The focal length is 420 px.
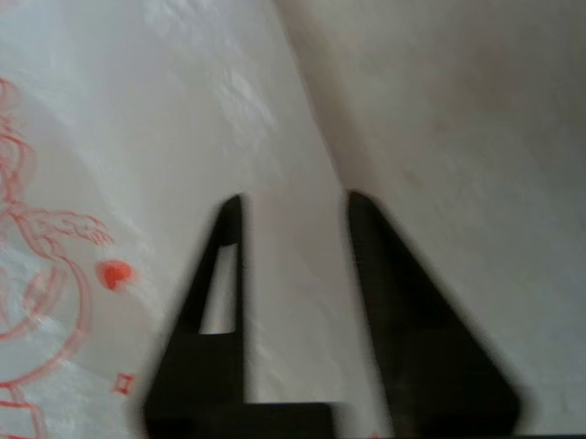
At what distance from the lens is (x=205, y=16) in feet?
0.603

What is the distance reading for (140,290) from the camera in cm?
19.0

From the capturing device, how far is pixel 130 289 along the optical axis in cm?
18.8

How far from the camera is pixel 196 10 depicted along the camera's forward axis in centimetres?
18.4

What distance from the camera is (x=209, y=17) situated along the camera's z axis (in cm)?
18.3

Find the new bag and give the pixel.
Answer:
(36, 180)
